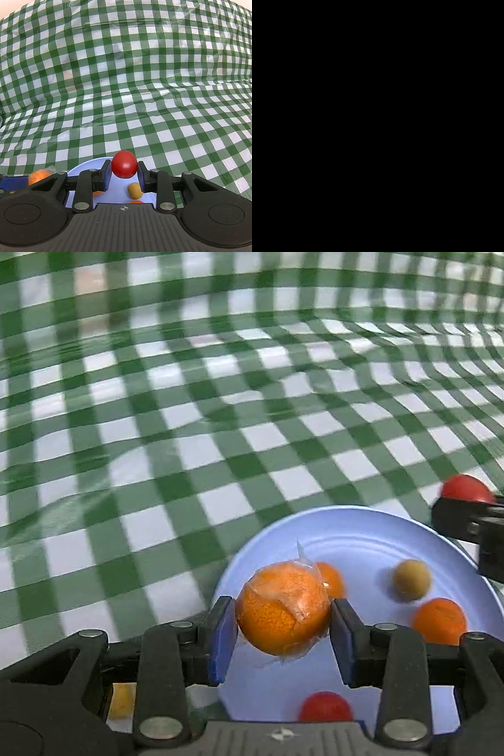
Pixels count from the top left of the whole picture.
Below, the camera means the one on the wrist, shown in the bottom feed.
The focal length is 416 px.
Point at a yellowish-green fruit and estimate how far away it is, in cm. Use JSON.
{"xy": [412, 579], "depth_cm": 26.7}
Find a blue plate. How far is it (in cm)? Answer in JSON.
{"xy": [353, 531], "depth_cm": 29.5}
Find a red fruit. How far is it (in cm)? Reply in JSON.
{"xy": [326, 707], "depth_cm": 20.6}
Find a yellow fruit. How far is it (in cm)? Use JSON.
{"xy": [123, 699], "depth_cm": 19.6}
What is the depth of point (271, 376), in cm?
41.6
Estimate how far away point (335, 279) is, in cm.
50.3
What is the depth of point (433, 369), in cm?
50.9
